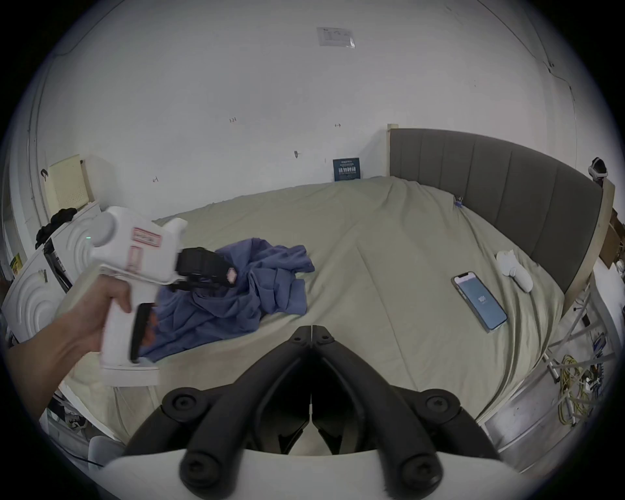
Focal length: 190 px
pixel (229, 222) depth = 66.5 cm
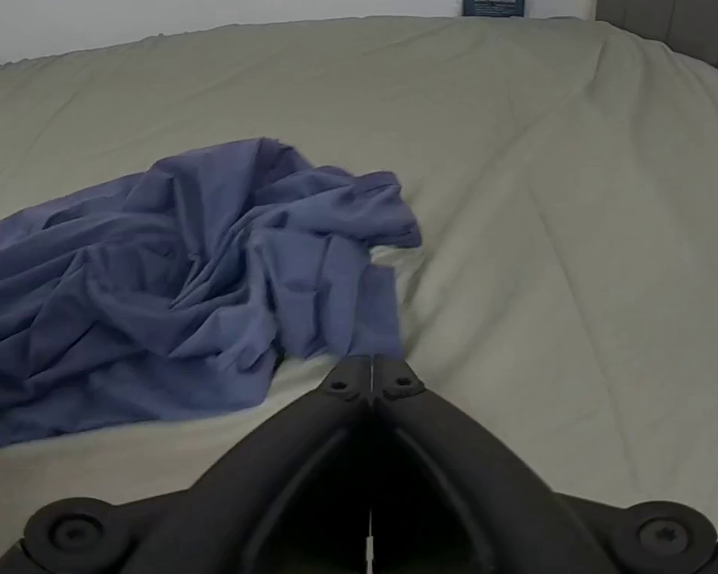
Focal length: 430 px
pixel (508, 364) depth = 26.5 cm
